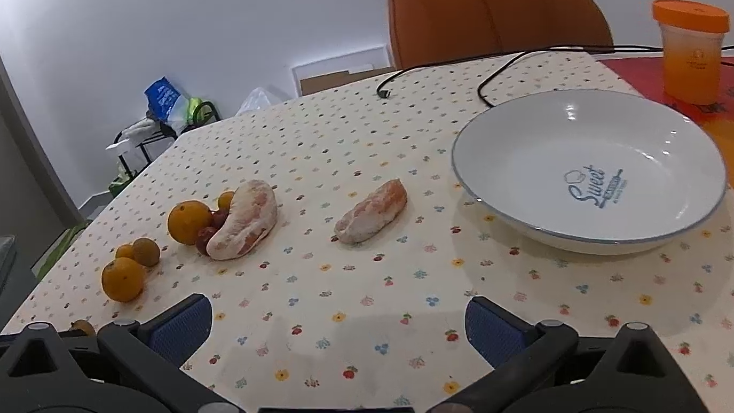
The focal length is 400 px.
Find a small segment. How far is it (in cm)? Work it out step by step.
Location: (371, 210)
Edge pixels: (339, 241), (404, 188)
Size in the image = sqrt((404 - 339)^2 + (241 - 188)^2) = 84 px
True size: about 6.2 cm
Distance from the camera = focal length * true size / size in the image = 400 * 6.2 / 84 = 29.5 cm
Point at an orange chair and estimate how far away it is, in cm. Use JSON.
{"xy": [495, 8], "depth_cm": 66.1}
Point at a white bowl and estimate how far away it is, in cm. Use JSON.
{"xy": [655, 148], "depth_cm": 23.8}
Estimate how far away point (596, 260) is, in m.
0.198
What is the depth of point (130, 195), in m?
0.506
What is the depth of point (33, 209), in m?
2.181
